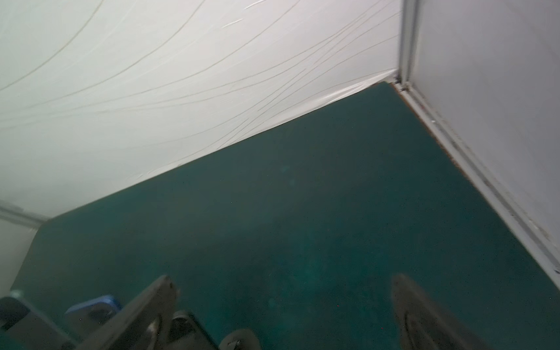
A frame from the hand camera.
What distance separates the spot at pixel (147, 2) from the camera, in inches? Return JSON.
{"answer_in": 14.5}

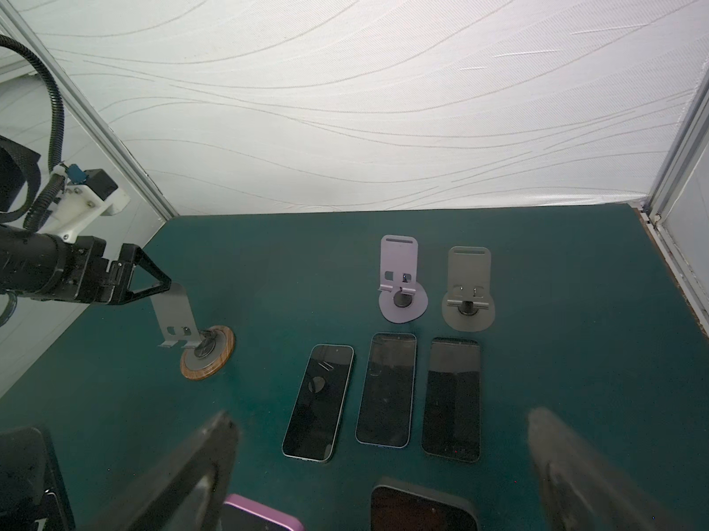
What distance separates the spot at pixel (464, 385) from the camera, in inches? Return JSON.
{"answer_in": 15.6}

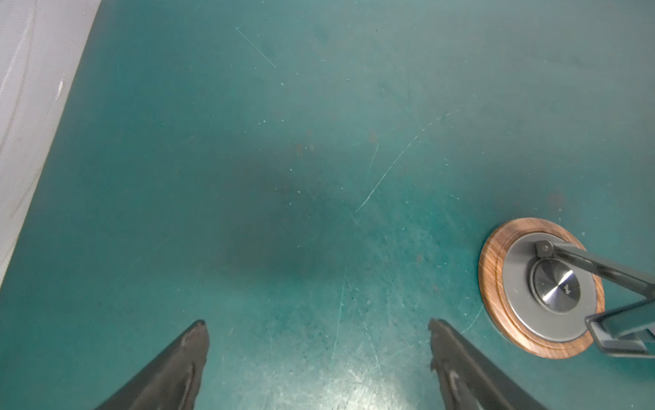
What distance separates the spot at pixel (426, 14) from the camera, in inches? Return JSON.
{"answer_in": 9.1}

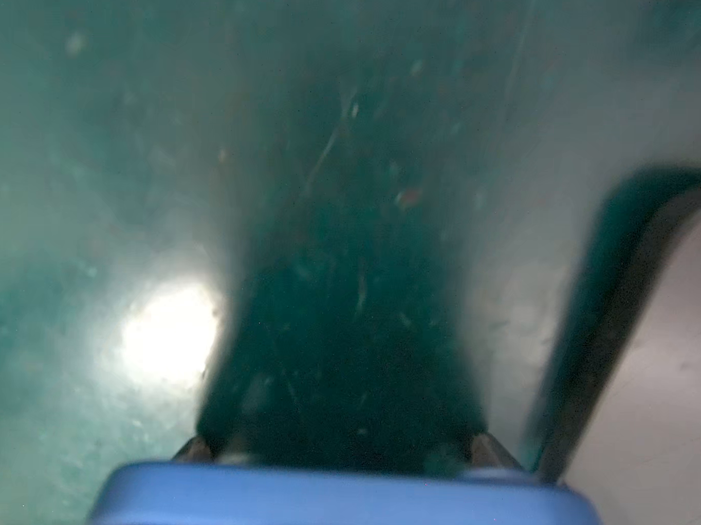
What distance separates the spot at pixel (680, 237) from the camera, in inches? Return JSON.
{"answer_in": 2.6}

